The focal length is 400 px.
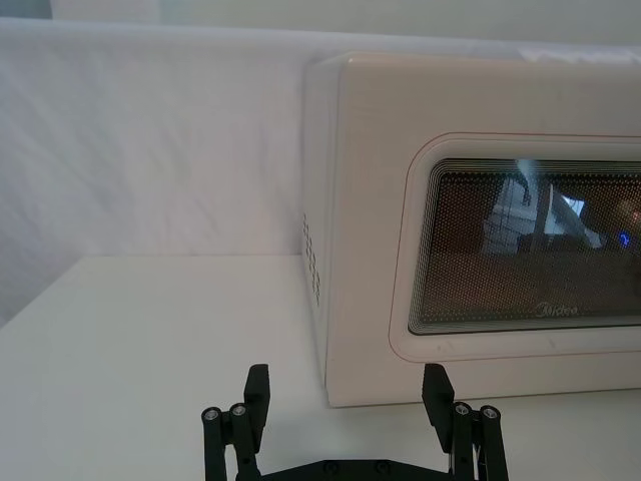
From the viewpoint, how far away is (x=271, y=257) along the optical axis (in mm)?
570

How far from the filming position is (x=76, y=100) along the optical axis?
47.3 centimetres

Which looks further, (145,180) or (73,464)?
(145,180)

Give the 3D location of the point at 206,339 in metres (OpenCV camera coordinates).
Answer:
(-0.118, 0.099, 0.399)

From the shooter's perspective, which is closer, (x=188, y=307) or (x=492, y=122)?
(x=492, y=122)

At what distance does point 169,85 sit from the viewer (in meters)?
0.474

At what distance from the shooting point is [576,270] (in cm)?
28.7

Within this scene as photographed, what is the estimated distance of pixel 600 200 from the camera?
0.864 feet

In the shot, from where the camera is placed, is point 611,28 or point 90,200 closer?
point 90,200

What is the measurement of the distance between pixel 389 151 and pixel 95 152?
1.410 feet

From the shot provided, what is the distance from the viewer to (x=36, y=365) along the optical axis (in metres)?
0.350

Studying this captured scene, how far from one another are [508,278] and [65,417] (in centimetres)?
34.8

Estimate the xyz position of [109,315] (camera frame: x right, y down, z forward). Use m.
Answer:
(-0.231, 0.081, 0.426)

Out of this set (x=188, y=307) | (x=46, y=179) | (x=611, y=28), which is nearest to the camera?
(x=188, y=307)

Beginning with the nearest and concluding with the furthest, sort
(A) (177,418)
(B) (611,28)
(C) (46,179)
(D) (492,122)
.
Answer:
(D) (492,122) → (A) (177,418) → (C) (46,179) → (B) (611,28)

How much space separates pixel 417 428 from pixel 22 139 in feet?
1.808

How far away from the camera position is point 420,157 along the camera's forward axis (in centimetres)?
23.0

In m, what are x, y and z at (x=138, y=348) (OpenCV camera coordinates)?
(-0.178, 0.104, 0.380)

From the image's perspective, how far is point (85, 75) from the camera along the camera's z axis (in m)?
0.463

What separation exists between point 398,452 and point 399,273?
0.453 feet

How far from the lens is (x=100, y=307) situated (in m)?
0.439

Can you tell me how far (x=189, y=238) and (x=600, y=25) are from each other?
71.6 cm

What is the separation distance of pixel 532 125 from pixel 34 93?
532 millimetres
